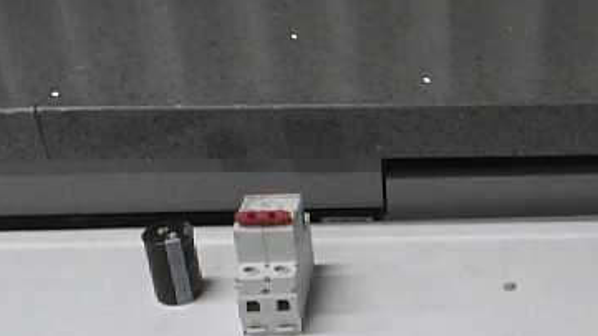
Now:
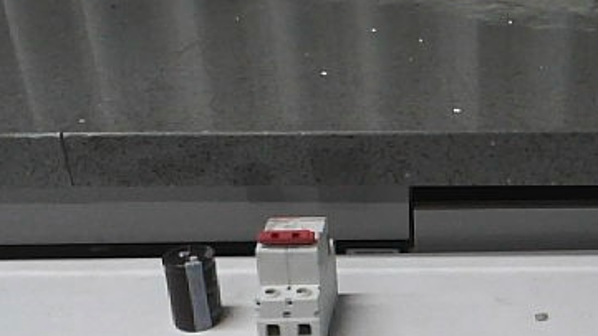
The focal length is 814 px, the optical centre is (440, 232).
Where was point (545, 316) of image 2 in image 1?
[514, 286]
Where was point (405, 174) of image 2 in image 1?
[376, 146]
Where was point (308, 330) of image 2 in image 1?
[287, 305]
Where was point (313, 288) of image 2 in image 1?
[290, 266]
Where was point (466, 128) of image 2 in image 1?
[436, 100]
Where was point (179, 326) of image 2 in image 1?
[161, 300]
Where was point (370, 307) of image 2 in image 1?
[345, 278]
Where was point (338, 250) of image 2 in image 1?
[313, 220]
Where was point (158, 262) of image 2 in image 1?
[137, 235]
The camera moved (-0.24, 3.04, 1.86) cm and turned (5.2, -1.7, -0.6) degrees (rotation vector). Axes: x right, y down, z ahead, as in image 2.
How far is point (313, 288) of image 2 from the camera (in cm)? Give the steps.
In image 1: (290, 266)
Lens distortion: small
With the camera's turn undone = (290, 266) rotated by (-5.2, 1.7, 0.6) degrees = (313, 339)
Disparity in y = 339 - 288 = 51 px
Pixels from centre = 339 - 232 = 107 px
Depth = (focal length * move down - pixels from centre * move ahead) / disparity = (814 * 3.04 - 107 * 1.86) / 51 = (2474.56 - 199.02) / 51 = 2275.54 / 51 = 44.6 cm
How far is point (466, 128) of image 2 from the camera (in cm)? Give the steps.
In image 1: (436, 100)
Lens distortion: small
With the camera's turn undone = (436, 100) rotated by (-5.2, 1.7, 0.6) degrees = (461, 175)
Disparity in y = 175 - 128 = 47 px
Pixels from centre = 175 - 232 = -57 px
Depth = (focal length * move down - pixels from centre * move ahead) / disparity = (814 * 3.04 - (-57) * 1.86) / 47 = (2474.56 - (-106.02)) / 47 = 2580.58 / 47 = 54.9 cm
